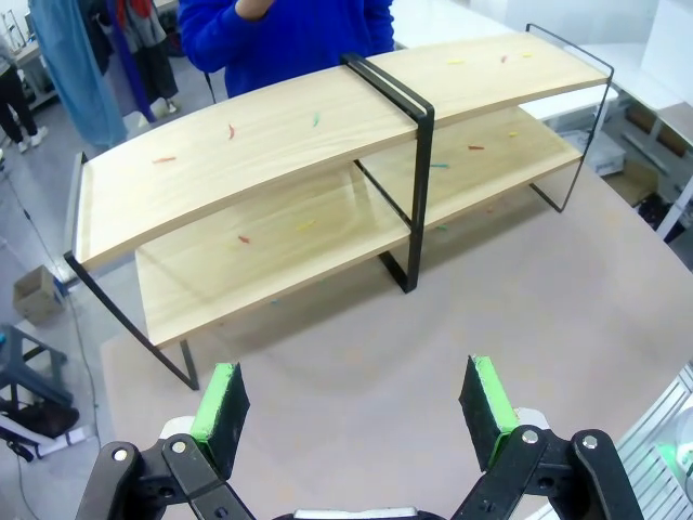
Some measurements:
In this image, is the shelves at [282, 135] over 200 mm away from the camera?
Answer: yes
Of pixel [97, 99] and pixel [393, 440], which sits deeper in the scene?
Answer: Of the pair pixel [97, 99] and pixel [393, 440], the one farther out is pixel [97, 99].
What's the camera's distance to pixel [640, 95]?
Answer: The z-distance from the camera to pixel [640, 95] is 1237 mm.
